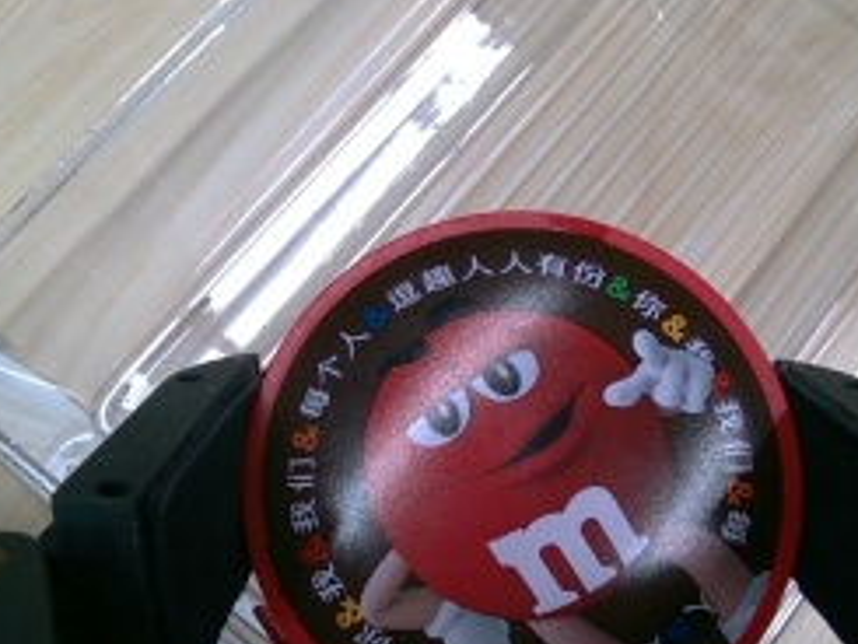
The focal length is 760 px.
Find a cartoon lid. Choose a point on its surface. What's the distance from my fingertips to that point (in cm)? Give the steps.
Where the fingertips would meet: at (530, 423), depth ≈ 11.2 cm
Cartoon lid: at (520, 449), depth ≈ 7.8 cm
Forward = object depth - fingertip depth = 7.8 - 11.2 = -3.4 cm
Right of the fingertips ≈ -0.4 cm
Down from the fingertips ≈ 0.2 cm
Distance = √(forward² + right² + down²) = √((-3.4)² + (-0.4)² + 0.2²) = 3.4 cm
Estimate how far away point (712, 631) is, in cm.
7.7
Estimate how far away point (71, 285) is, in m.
0.224
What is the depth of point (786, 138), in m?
0.240
